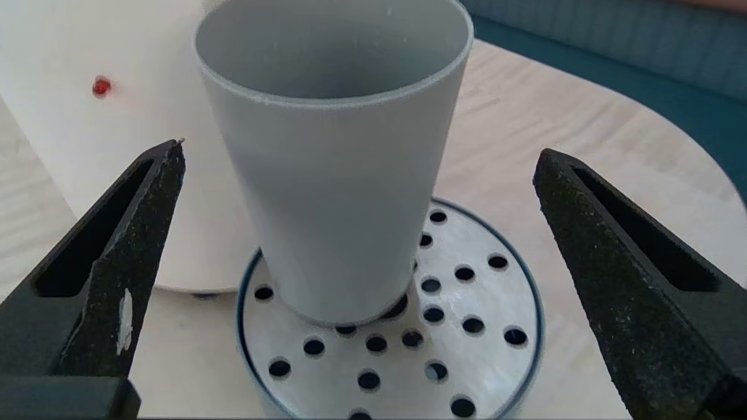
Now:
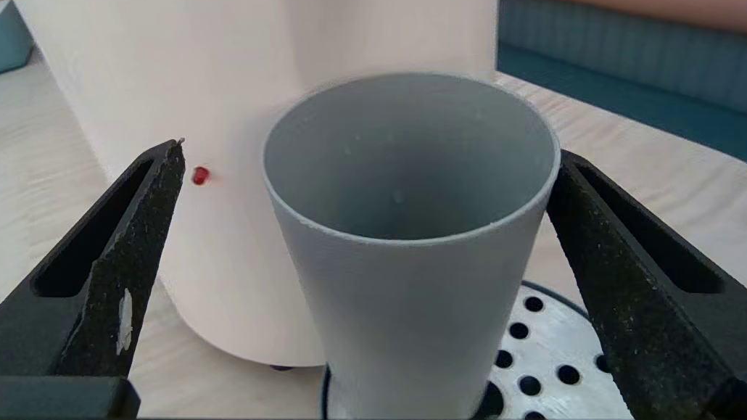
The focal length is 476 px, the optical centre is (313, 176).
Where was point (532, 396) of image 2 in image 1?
[432, 293]
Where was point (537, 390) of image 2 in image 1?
[436, 288]
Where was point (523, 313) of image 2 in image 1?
[428, 226]
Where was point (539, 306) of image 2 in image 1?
[443, 218]
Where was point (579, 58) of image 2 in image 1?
[500, 16]
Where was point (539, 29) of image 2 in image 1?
out of view
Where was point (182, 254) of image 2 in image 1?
[92, 181]
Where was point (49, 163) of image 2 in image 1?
out of view
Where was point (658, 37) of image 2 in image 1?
out of view
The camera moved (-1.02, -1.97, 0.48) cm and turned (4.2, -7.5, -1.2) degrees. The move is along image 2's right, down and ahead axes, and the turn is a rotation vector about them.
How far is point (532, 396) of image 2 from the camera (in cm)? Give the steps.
Match in image 1: (432, 293)
Lens distortion: small
Corrected for the turn = (432, 293) rotated by (-4.2, 7.5, 1.2) degrees = (501, 340)
Shift in y = 340 - 396 = -56 px
Pixels from centre = 340 - 176 = 164 px
Depth = (focal length · move down - pixels from centre · move ahead) / shift = (476 · (-1.97) - 164 · 0.48) / (-56) = (-937.72 - 78.72) / (-56) = -1016.44 / (-56) = 18.2 cm
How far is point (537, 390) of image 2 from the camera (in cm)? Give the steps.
Match in image 1: (436, 288)
Lens distortion: small
Corrected for the turn = (436, 288) rotated by (-4.2, 7.5, 1.2) degrees = (506, 335)
Shift in y = 335 - 390 = -55 px
Pixels from centre = 335 - 176 = 159 px
Depth = (focal length · move down - pixels from centre · move ahead) / shift = (476 · (-1.97) - 159 · 0.48) / (-55) = (-937.72 - 76.32) / (-55) = -1014.04 / (-55) = 18.4 cm
